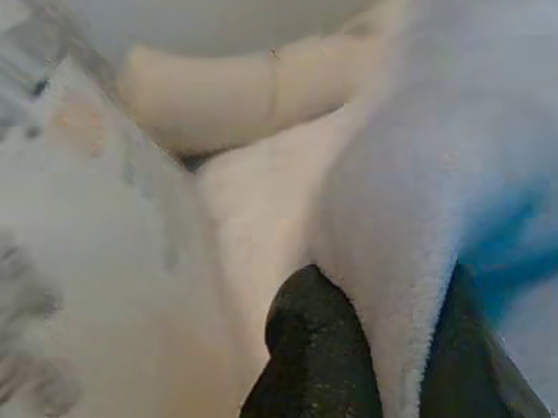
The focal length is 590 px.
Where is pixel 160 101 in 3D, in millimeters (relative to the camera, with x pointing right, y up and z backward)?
(-178, 161, -909)

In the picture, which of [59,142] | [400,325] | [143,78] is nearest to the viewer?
[400,325]

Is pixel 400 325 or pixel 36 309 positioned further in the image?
pixel 36 309

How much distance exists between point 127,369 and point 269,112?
70.6 cm

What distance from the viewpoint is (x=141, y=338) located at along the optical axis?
32.9 centimetres

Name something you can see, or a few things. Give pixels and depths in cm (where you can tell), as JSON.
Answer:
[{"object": "pillow", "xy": [550, 157]}, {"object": "bolster", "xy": [248, 91], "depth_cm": 95.4}]

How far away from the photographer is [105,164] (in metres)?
0.487

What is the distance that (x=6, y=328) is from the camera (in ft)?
0.816

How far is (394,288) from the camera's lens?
2.73 inches

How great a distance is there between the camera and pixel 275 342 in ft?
0.241

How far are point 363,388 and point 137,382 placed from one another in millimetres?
260

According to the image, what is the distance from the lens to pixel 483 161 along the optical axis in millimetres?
93

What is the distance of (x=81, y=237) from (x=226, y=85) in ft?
2.077

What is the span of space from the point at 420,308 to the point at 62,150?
416 mm

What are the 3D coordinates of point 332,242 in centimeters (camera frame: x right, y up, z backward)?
(0.7, -0.5, -8.0)

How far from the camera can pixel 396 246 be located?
73mm

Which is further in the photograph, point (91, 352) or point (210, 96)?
point (210, 96)

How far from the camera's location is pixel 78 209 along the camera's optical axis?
0.378m
